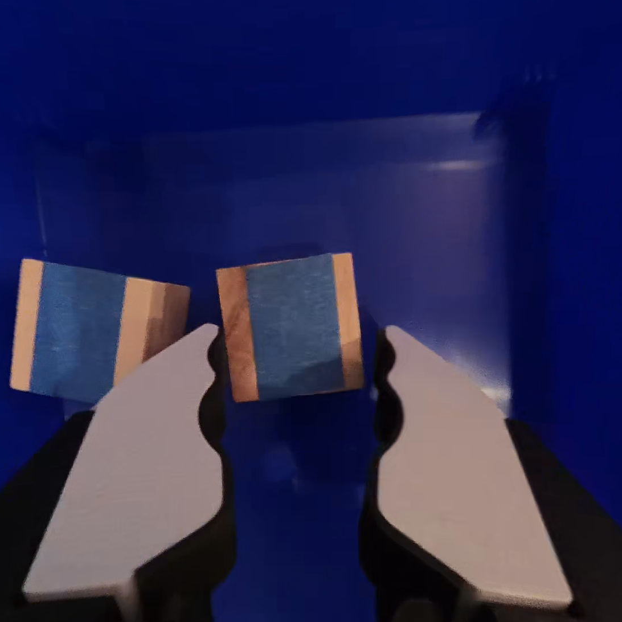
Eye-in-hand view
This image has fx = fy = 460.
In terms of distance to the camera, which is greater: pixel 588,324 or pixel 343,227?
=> Pixel 343,227
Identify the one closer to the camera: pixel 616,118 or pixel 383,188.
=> Pixel 616,118
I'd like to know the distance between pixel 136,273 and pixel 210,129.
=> Roughly 58 mm
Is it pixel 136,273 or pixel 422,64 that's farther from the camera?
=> Pixel 136,273
